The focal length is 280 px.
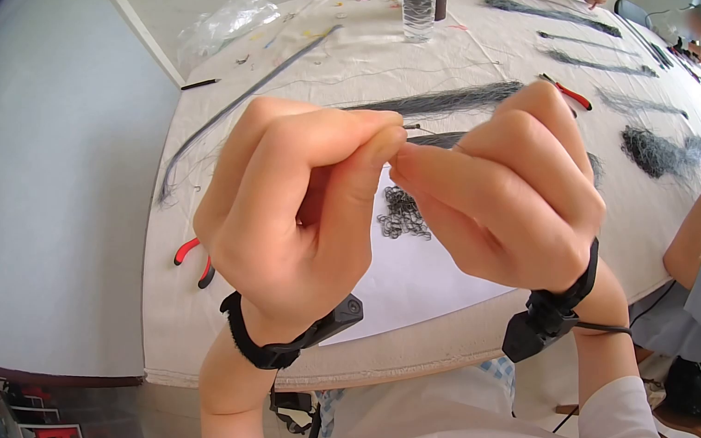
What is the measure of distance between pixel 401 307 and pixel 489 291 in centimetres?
10.6

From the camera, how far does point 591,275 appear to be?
0.14 m

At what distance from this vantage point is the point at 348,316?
20.3 cm

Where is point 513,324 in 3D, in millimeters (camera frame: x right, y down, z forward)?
(114, 72, 164)

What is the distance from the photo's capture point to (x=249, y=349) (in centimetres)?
16.1

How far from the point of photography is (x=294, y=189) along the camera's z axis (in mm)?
79

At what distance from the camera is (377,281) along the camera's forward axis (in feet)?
1.04

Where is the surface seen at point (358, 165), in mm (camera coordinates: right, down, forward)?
(2, -18, 91)

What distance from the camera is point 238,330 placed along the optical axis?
0.17 m

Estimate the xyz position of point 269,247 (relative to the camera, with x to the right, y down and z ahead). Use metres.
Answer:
(-0.024, 0.008, 0.082)

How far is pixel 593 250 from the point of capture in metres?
0.14

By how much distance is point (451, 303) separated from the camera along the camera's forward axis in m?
0.29

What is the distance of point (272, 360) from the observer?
0.16 m

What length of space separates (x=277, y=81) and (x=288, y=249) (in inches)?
19.31
